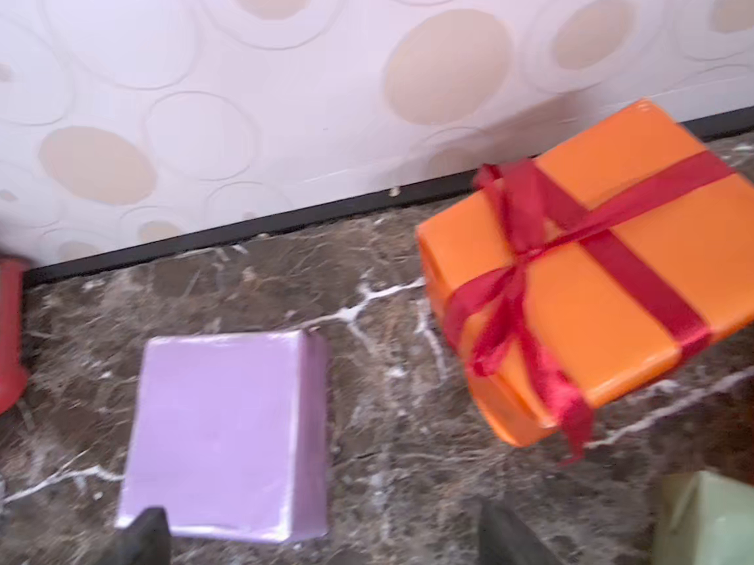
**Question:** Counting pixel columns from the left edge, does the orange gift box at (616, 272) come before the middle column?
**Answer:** no

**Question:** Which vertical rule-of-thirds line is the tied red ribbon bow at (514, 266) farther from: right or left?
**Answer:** left

